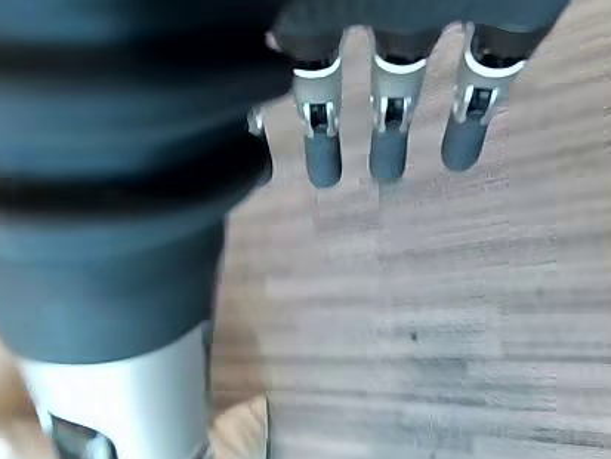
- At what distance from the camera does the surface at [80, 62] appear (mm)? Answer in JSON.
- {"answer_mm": 44}
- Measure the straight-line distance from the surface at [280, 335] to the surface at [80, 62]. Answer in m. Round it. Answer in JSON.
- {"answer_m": 0.81}
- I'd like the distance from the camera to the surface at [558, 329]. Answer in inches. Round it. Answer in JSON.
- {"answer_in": 24}
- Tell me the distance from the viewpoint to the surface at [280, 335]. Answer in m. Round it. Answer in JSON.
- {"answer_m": 0.83}
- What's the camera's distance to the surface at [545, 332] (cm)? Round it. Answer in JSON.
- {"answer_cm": 61}
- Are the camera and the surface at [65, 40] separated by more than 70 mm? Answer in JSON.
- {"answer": false}
